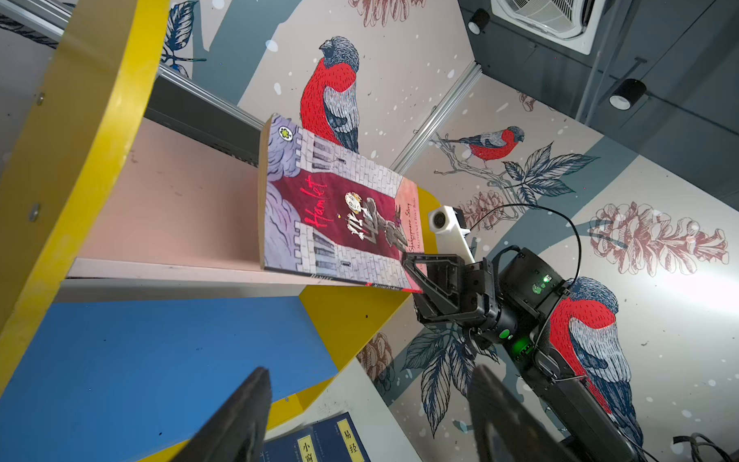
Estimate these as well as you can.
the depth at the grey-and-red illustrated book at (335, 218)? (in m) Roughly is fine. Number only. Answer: 0.25
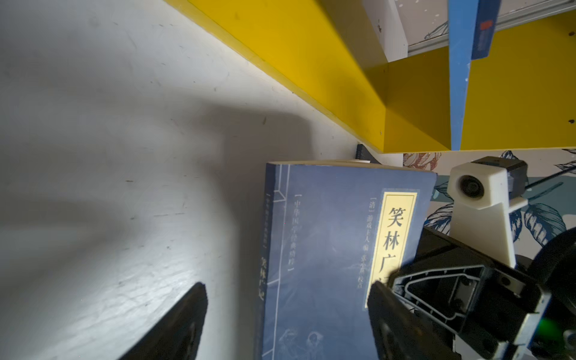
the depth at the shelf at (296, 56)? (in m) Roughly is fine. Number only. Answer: 0.20
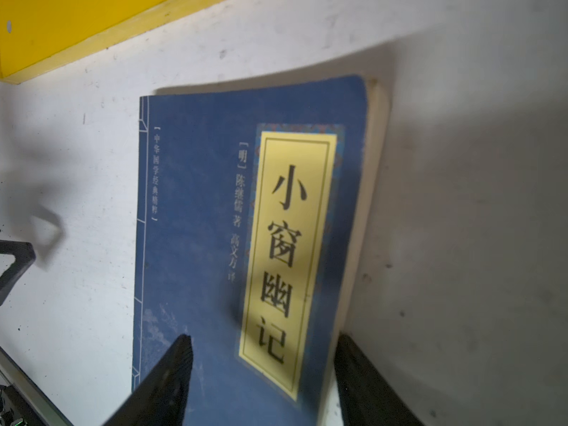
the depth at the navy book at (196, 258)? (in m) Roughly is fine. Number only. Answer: 0.11
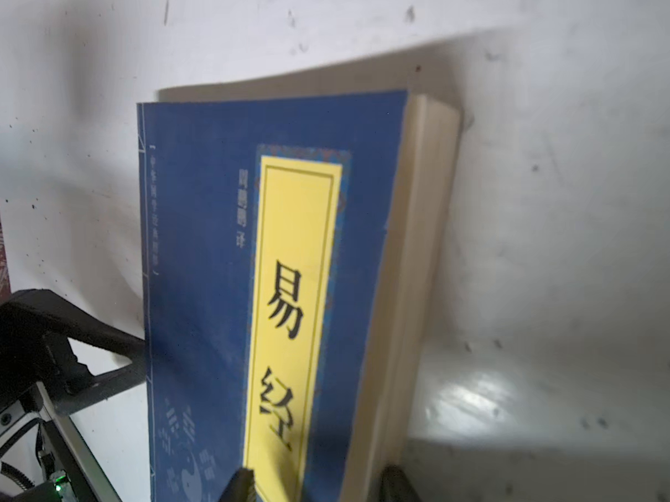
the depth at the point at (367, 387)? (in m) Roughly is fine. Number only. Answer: 0.08
